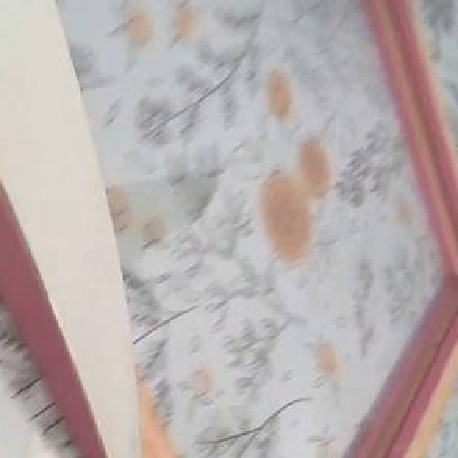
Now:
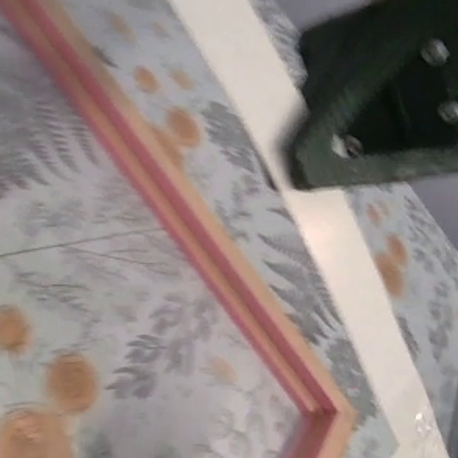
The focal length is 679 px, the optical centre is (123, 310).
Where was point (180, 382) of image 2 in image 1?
[378, 205]
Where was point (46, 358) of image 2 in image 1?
[300, 136]
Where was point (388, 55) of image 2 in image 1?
out of view
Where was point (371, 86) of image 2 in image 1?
out of view
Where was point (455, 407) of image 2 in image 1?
out of view
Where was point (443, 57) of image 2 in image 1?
out of view
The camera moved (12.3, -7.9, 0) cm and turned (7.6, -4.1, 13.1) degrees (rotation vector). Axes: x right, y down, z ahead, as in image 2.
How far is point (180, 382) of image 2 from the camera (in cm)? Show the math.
Match in image 1: (378, 205)
Lens distortion: small
Corrected for the turn = (378, 205) rotated by (-7.6, 4.1, -13.1) degrees = (409, 232)
Disparity in x = 409 - 180 = 229 px
Pixels from centre = 409 - 123 = 286 px
Depth = (focal length · move right - pixels from centre · move ahead) / disparity = (679 · 12.3 - 286 · 0) / 229 = (8351.7 - 0) / 229 = 8351.7 / 229 = 36.5 cm
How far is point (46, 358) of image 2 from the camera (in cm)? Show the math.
Match in image 1: (300, 136)
Lens distortion: small
Corrected for the turn = (300, 136) rotated by (-7.6, 4.1, -13.1) degrees = (313, 186)
Disparity in x = 313 - 46 = 267 px
Pixels from centre = 313 - 123 = 190 px
Depth = (focal length · move right - pixels from centre · move ahead) / disparity = (679 · 12.3 - 190 · 0) / 267 = (8351.7 - 0) / 267 = 8351.7 / 267 = 31.3 cm
